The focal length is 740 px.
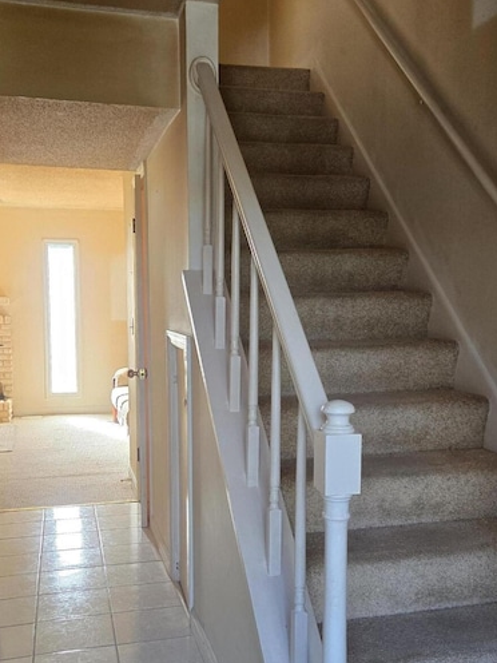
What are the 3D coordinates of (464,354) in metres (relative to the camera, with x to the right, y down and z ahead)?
(0.86, 0.09, 2.91)

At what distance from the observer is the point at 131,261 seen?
552 centimetres

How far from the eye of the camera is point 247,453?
7.62 feet

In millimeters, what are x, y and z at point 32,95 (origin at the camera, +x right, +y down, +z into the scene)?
(-863, -941, 3120)

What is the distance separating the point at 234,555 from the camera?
7.63 ft

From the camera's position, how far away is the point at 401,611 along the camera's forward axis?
2.22 m

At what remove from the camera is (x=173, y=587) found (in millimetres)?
3610

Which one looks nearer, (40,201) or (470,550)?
(470,550)

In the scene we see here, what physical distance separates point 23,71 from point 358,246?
1.62 m

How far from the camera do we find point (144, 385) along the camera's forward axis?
15.1 ft

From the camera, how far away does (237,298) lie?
245 centimetres

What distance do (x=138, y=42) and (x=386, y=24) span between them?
4.02 ft

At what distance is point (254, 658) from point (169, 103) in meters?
2.27

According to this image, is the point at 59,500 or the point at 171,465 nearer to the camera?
the point at 171,465

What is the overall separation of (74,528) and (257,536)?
276 cm

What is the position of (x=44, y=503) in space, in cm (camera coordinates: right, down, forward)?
(-143, 121, 524)

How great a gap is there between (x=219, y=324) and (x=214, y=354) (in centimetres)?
12

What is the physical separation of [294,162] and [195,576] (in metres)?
2.13

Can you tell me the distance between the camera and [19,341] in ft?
29.9

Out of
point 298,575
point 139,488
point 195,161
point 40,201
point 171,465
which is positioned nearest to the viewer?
point 298,575

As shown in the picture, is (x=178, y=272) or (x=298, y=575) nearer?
(x=298, y=575)

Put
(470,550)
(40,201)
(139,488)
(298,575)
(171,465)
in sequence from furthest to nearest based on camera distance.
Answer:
(40,201)
(139,488)
(171,465)
(470,550)
(298,575)

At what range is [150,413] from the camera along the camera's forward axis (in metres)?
4.40
